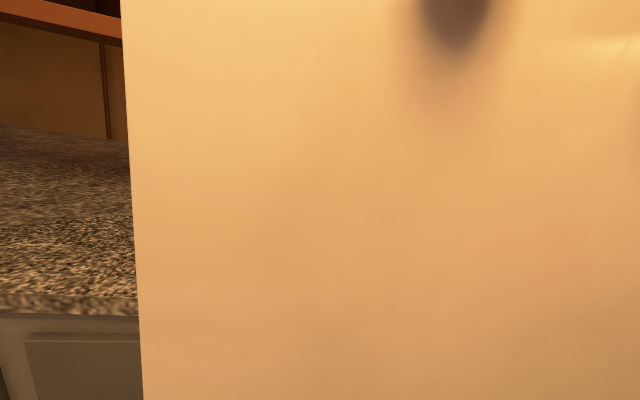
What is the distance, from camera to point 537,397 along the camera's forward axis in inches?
14.58

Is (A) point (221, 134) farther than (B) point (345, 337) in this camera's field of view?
No

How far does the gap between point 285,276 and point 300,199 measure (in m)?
0.077

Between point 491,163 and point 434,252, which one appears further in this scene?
point 434,252

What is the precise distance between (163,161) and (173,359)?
0.199 meters

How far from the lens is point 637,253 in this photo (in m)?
0.294

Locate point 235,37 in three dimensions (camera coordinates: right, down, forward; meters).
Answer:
(-0.055, -0.107, 0.162)

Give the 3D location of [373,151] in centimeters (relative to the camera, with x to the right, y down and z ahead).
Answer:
(4.4, -4.0, 20.3)

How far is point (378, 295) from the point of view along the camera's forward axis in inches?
10.09

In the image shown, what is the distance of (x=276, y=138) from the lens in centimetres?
18.8

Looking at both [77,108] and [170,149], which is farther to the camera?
[77,108]

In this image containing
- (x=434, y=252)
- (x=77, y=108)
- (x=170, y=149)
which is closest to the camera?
(x=170, y=149)

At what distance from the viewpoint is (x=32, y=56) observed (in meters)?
1.499

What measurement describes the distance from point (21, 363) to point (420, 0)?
0.798 meters

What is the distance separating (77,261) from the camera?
18.48 inches

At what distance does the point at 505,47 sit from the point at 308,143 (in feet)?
0.552

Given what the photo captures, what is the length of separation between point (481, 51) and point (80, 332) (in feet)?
2.308

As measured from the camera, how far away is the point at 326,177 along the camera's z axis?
204 millimetres

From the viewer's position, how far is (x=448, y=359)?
0.309m

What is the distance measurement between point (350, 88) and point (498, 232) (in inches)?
8.18

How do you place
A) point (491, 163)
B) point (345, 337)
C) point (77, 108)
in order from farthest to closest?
point (77, 108) → point (345, 337) → point (491, 163)

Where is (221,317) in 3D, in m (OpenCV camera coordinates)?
(-0.094, 0.112, 0.237)

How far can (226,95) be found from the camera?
173 mm
